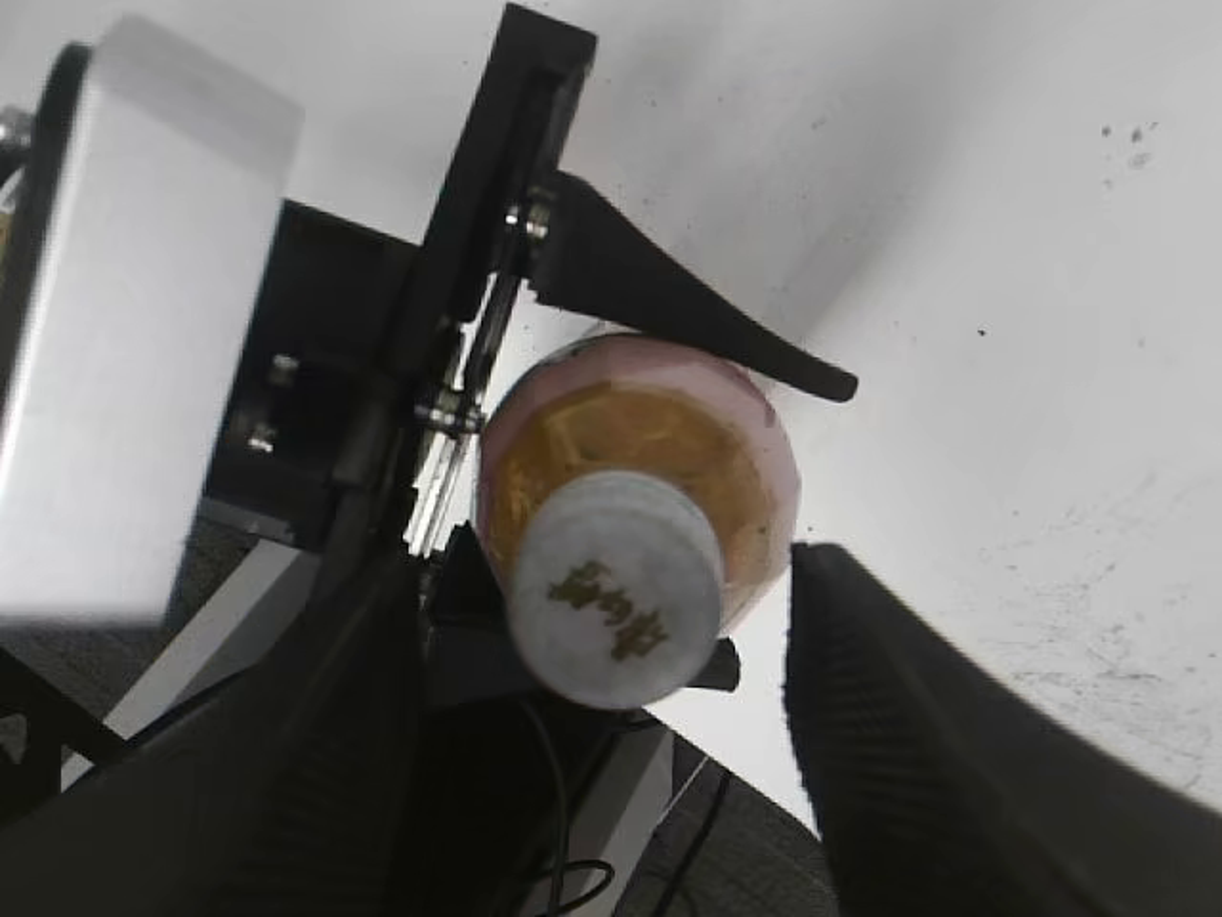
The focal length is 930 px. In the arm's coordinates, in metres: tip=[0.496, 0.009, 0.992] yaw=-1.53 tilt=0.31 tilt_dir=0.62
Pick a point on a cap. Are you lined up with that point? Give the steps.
Cap: pixel (615, 591)
Where the gripper would land: (606, 620)
Gap right in the picture ≈ 0.001 m
Gap up in the picture ≈ 0.004 m
Picture right, in the arm's axes = (cos(yaw), sin(yaw)) = (cos(-1.53), sin(-1.53)) = (0.041, -0.999)
Picture up, in the arm's axes = (-sin(yaw), cos(yaw)) = (0.999, 0.041)
Move = gap right × picture right + gap up × picture up = 0.001 × (0.041, -0.999) + 0.004 × (0.999, 0.041) = (0.004, -0.001) m
Target = tip + move = (0.496, 0.009) + (0.004, -0.001) = (0.500, 0.008) m
Length of the move = √(0.004² + (-0.001)²) = 0.004 m
Lined up (within 0.02 m)? 0.004 < 0.02, so yes
